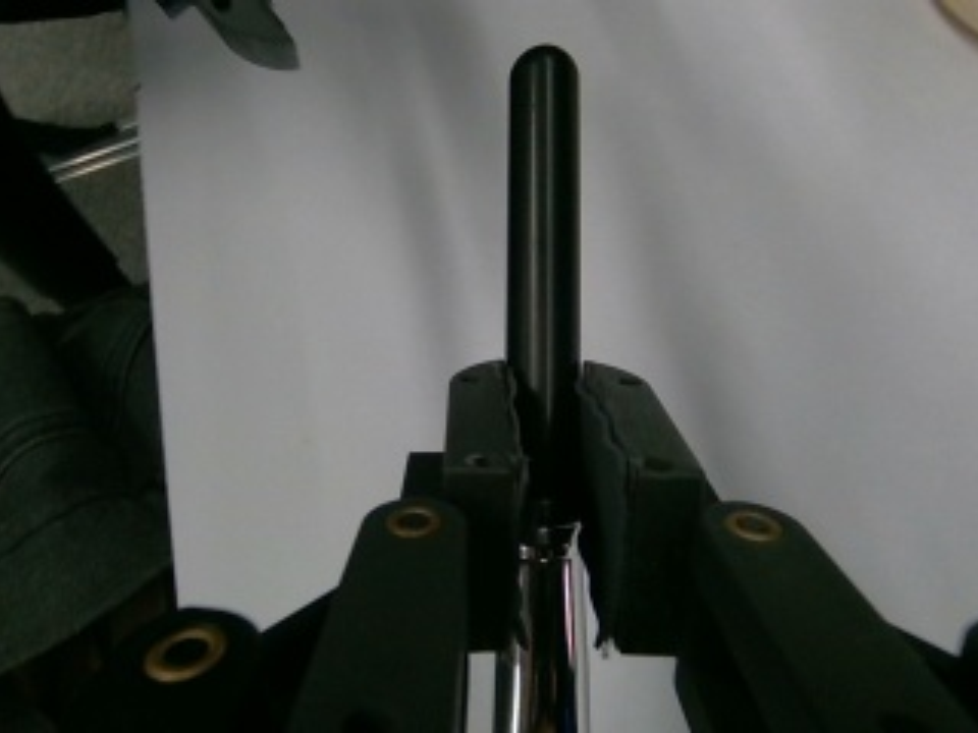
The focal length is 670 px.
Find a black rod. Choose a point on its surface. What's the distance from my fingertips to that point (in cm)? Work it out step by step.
Where the fingertips would meet: at (528, 404), depth ≈ 11.2 cm
Black rod: at (545, 108), depth ≈ 9.0 cm
Forward = object depth − fingertip depth = 9.0 − 11.2 = -2.2 cm
Right of the fingertips ≈ 0.1 cm
Down from the fingertips ≈ -4.2 cm
Distance = √(forward² + right² + down²) = √((-2.2)² + 0.1² + (-4.2)²) = 4.7 cm
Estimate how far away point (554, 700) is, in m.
0.08
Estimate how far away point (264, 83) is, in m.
0.25
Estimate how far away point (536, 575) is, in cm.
8.4
